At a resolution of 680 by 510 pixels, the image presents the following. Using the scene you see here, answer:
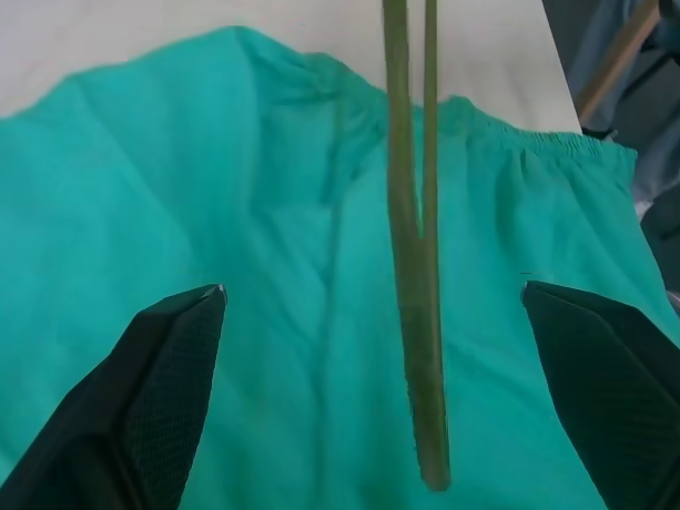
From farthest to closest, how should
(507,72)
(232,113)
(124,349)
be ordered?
1. (507,72)
2. (232,113)
3. (124,349)

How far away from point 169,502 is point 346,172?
19.4cm

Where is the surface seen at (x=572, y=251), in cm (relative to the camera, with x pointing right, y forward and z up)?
(11.8, 22.0, 0.2)

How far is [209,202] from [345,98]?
0.389 ft

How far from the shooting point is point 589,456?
0.08 metres

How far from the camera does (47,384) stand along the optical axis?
165 mm

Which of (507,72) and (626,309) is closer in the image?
(626,309)

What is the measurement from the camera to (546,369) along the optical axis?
0.09 meters

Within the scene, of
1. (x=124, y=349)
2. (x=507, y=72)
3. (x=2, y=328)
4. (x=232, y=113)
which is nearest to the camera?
(x=124, y=349)

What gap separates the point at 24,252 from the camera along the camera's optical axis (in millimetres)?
187

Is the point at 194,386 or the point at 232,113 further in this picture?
the point at 232,113

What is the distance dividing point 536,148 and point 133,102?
0.23 metres

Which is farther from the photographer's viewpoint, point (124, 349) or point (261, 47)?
point (261, 47)

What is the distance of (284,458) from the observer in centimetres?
16.3

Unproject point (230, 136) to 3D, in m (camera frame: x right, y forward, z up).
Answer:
(-0.059, 0.236, 0.064)

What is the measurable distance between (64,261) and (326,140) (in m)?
0.15

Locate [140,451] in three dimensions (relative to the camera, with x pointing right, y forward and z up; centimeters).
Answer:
(-2.8, 6.1, -2.8)

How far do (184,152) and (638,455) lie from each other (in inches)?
8.63

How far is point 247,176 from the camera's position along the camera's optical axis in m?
0.22

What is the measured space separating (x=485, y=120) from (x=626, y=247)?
4.37 inches

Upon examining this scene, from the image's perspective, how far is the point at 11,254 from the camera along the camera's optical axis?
18.5 centimetres

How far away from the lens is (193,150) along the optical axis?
0.746 ft

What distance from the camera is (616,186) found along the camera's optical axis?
260mm
